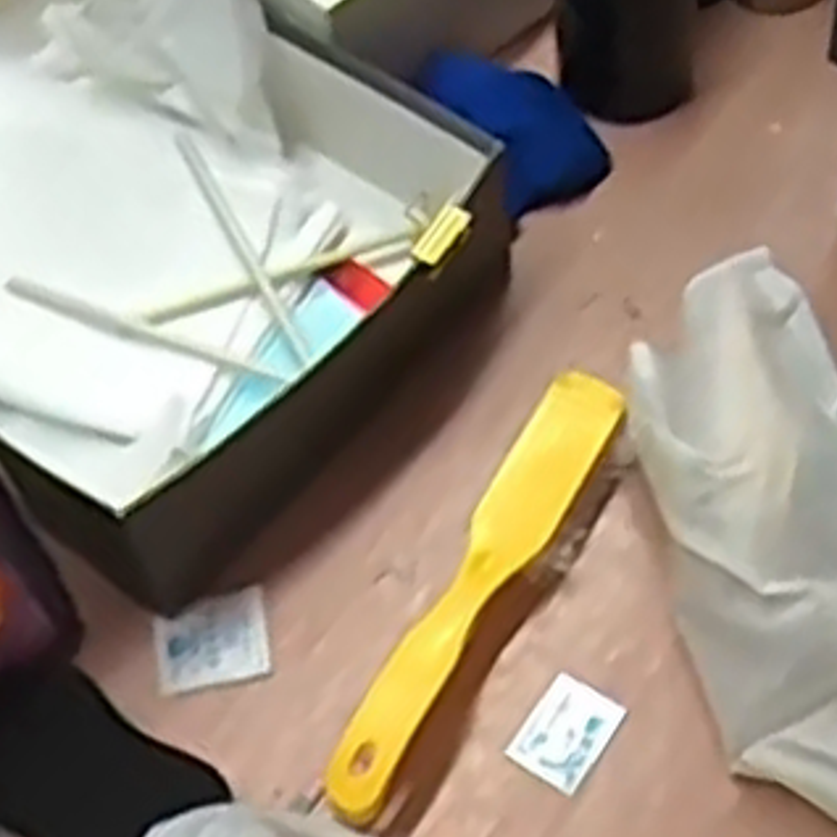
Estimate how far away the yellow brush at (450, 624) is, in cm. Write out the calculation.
Edge pixels: (603, 379), (335, 814)
Real size across the view ≈ 22.9 cm
Apparent size = √((603 − 335)² + (814 − 379)²) = 511 px
Focal length ≈ 1540 px
Distance = focal length × real size ÷ apparent size = 1540 × 22.9 ÷ 511 = 69.0 cm
